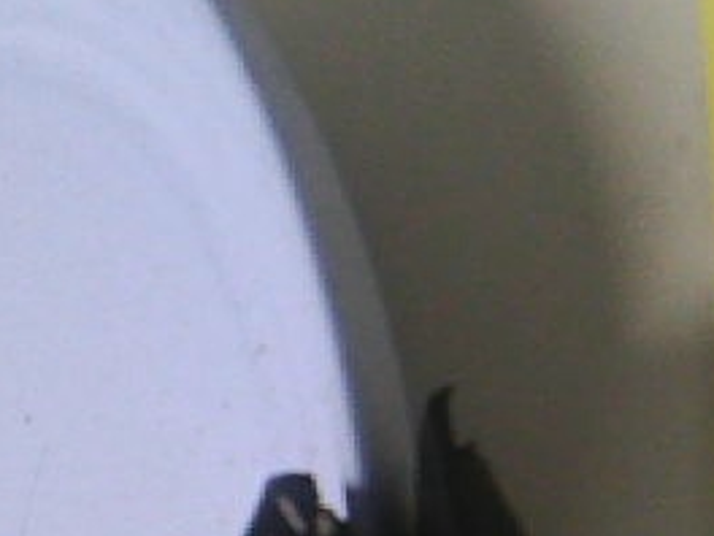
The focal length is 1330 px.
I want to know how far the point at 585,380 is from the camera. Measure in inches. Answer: Close to 6.3 in.
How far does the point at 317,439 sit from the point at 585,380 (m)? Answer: They're about 0.061 m apart.
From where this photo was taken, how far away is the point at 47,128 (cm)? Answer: That's 18.8 cm.
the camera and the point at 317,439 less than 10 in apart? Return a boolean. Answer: True
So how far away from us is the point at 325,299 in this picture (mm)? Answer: It's about 112 mm away.
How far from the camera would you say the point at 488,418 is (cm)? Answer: It's about 16.8 cm away.
